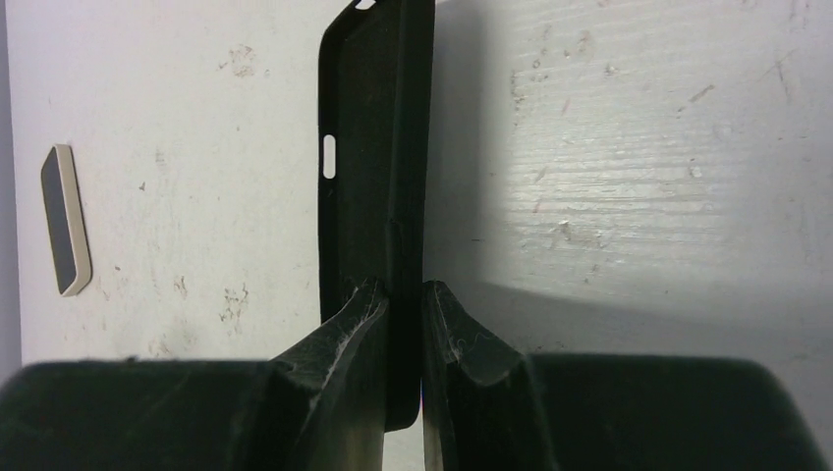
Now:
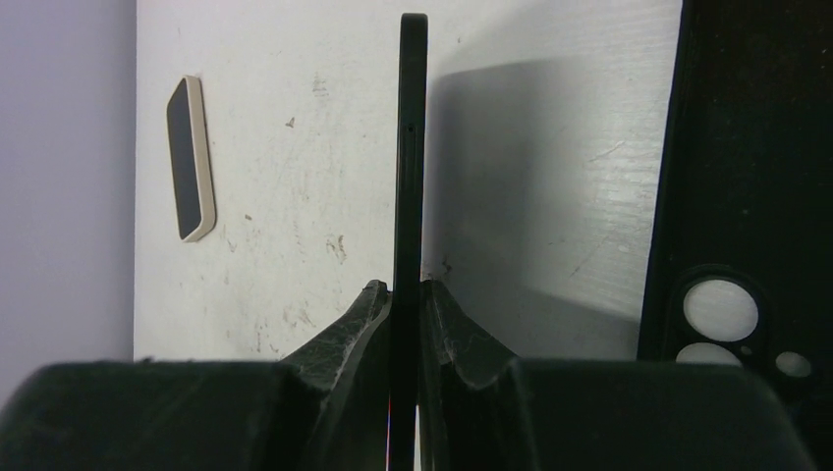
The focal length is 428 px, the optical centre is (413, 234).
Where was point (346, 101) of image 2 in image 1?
[178, 170]
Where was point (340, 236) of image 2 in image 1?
[182, 277]
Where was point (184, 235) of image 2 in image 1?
[62, 290]
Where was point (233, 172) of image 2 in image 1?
[103, 229]
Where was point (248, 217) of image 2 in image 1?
[117, 268]
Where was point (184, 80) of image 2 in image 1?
[54, 149]
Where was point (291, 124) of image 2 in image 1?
[143, 187]
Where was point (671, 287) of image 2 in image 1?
moved
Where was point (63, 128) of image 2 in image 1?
out of view
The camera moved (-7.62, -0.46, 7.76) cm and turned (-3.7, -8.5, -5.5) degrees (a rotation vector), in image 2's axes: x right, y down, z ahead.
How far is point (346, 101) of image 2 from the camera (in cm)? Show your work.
Same point in image 1: (178, 170)
Lens distortion: small
With the camera's turn undone = (178, 170) rotated by (3.7, 8.5, 5.5) degrees = (260, 128)
Shift in x = 260 - 346 = -86 px
Pixels from centre = 260 - 413 = -153 px
Depth = (focal length × move right - pixels from centre × move ahead) / shift = (428 × (-7.62) - (-153) × 7.76) / (-86) = (-3261.36 - (-1187.28)) / (-86) = -2074.08 / (-86) = 24.1 cm
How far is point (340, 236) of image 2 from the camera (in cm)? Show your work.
Same point in image 1: (182, 277)
Lens distortion: small
With the camera's turn undone = (182, 277) rotated by (3.7, 8.5, 5.5) degrees = (257, 229)
Shift in x = 257 - 340 = -83 px
Pixels from centre = 257 - 413 = -156 px
Depth = (focal length × move right - pixels from centre × move ahead) / shift = (428 × (-7.62) - (-156) × 7.76) / (-83) = (-3261.36 - (-1210.56)) / (-83) = -2050.8 / (-83) = 24.7 cm
